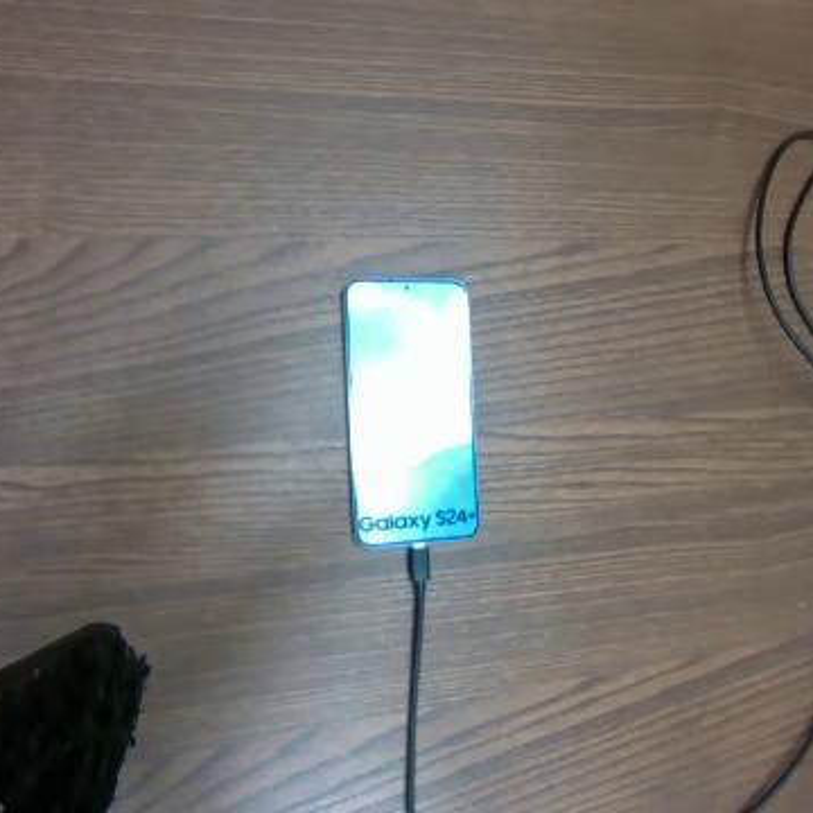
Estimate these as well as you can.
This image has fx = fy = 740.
the smartphone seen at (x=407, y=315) forward separation from the jaw tips along the tool axis	35.5 cm
sideways move to the smartphone	5.1 cm left
